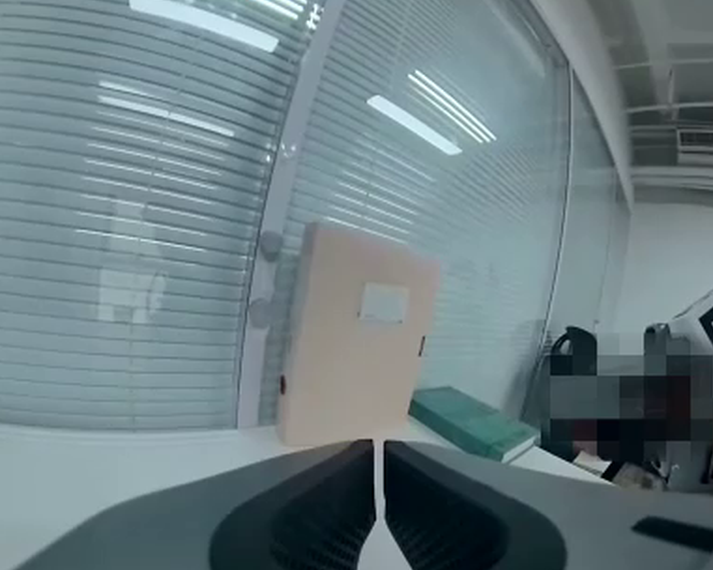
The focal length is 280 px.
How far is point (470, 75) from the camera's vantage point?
0.592 meters

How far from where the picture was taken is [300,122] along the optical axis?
38.5 centimetres

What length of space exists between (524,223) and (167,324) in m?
0.937

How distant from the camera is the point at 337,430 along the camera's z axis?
41.3cm

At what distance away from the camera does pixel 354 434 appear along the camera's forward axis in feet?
1.420

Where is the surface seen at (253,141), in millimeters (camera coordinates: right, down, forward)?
(-149, -207, 377)

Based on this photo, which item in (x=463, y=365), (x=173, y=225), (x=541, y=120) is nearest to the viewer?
(x=173, y=225)

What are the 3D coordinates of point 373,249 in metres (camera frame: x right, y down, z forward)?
(0.024, -0.051, 0.402)

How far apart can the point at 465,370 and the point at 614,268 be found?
2091 mm

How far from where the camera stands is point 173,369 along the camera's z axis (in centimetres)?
35.4

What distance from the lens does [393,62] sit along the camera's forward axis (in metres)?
0.477

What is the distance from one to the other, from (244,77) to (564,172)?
3.806 feet

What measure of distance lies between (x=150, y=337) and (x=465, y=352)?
2.262ft

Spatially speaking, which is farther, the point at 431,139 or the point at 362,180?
the point at 431,139

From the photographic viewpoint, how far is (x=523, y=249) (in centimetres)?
81.0

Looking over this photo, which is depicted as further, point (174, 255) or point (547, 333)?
point (547, 333)

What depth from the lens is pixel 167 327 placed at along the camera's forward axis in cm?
34.7

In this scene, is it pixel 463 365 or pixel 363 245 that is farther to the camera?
pixel 463 365

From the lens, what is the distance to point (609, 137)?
4.413 feet

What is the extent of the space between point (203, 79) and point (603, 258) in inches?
85.11

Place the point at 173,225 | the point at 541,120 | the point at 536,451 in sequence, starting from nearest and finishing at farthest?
1. the point at 173,225
2. the point at 536,451
3. the point at 541,120

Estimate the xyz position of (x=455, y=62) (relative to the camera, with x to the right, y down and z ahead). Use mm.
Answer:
(226, -539, 561)

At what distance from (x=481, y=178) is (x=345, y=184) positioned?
39.8 cm
